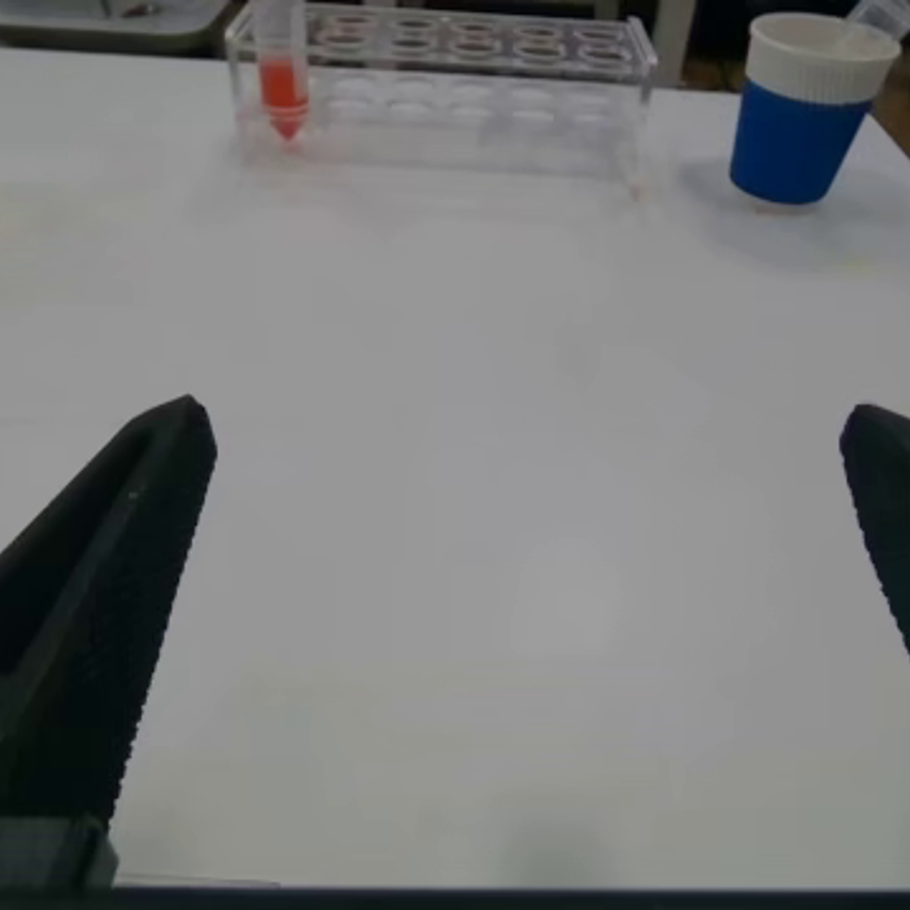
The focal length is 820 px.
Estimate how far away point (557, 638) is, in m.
0.269
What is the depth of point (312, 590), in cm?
27.7
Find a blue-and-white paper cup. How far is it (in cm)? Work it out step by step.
Pixel: (817, 54)
Opposite edges: (743, 101), (860, 119)
Apparent span = sqrt((860 - 743)^2 + (119 - 101)^2) = 118 px
True span: about 6.3 cm
Depth = focal length * true span / apparent span = 820 * 6.3 / 118 = 43.8 cm
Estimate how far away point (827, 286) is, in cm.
42.9
